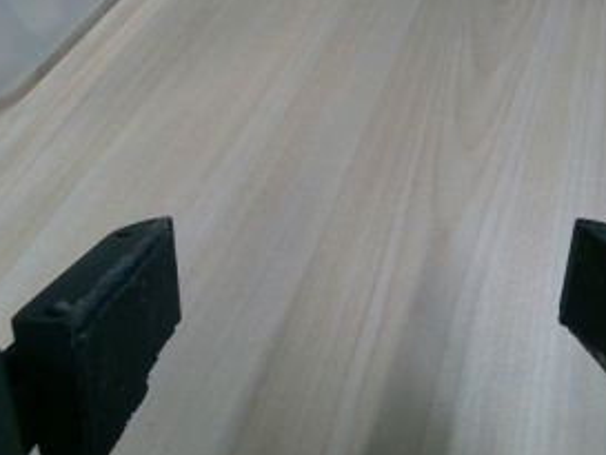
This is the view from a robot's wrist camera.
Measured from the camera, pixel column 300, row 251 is 15.4 centimeters away.
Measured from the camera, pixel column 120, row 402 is 7.4 centimeters away.
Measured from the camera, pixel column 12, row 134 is 17.5 centimeters away.
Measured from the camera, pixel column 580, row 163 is 17.4 centimeters away.
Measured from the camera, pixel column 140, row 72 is 19.2 centimeters away.
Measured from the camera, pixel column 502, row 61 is 20.0 centimeters away.
